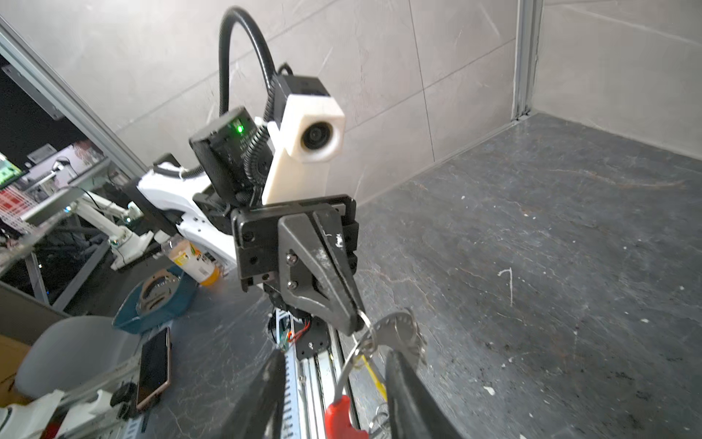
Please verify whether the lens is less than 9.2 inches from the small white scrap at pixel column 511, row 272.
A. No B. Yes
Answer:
A
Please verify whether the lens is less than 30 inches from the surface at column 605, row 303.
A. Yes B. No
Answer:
A
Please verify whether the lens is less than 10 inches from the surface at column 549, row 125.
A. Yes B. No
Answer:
B
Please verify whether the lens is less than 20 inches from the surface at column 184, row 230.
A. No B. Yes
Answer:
B
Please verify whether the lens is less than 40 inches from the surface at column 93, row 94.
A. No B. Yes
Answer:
B
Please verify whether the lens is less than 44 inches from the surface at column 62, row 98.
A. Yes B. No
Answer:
A
